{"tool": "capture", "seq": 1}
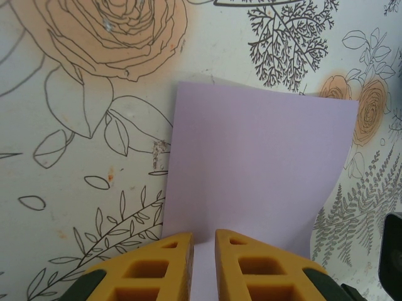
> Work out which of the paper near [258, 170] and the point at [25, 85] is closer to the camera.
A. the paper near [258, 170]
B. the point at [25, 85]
B
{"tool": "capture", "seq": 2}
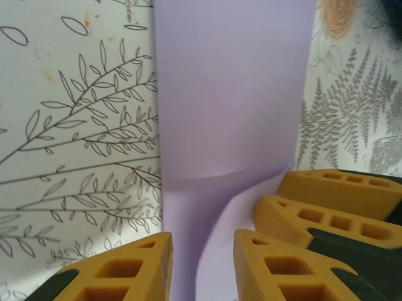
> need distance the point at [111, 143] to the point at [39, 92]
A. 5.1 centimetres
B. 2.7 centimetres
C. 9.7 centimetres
B
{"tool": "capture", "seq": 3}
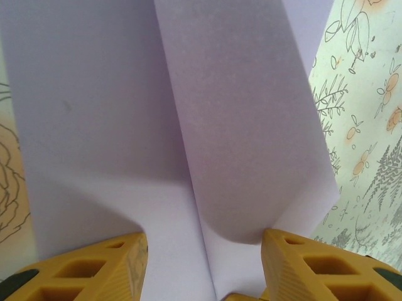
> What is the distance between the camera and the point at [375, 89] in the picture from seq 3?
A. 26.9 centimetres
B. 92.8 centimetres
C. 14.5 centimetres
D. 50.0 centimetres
C
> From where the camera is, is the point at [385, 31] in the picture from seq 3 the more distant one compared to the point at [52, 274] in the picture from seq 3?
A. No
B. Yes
B
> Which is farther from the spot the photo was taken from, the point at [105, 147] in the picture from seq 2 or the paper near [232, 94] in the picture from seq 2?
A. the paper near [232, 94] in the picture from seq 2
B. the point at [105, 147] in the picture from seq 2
A
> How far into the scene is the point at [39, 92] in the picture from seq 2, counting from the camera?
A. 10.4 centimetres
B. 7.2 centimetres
B
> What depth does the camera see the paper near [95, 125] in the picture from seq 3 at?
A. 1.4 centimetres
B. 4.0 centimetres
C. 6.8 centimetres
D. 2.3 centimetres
C
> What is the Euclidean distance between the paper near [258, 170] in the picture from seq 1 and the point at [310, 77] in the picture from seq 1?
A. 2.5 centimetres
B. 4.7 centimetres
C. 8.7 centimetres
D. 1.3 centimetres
B
